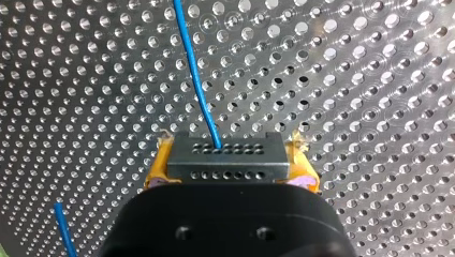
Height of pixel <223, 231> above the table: 7.7 inches
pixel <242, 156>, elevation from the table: 5.9 inches
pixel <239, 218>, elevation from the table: 7.6 inches
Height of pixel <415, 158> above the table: 0.0 inches
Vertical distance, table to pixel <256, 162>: 6.0 inches
